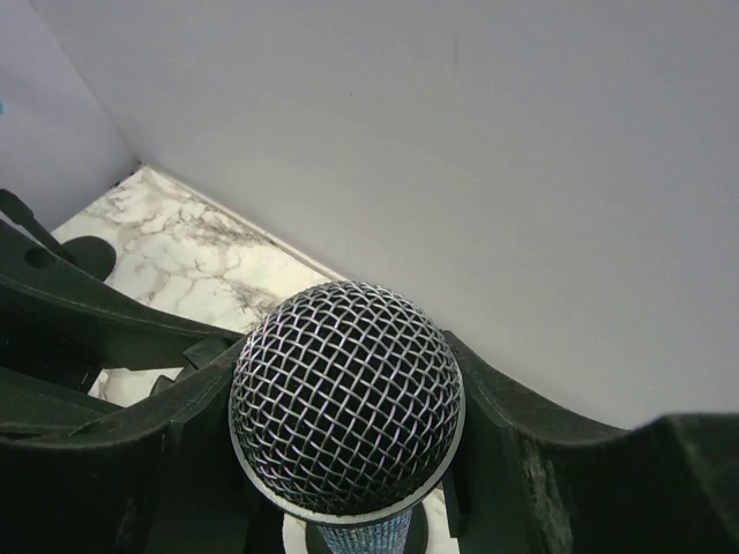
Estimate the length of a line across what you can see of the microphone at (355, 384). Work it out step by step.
Physical span: about 4.9 cm
Endpoints: (293, 515), (399, 295)
Span in the image = sqrt((399 - 293)^2 + (515 - 295)^2) = 244 px
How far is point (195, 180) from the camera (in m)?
0.70
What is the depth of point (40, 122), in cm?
67.3
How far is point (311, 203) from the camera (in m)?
0.50
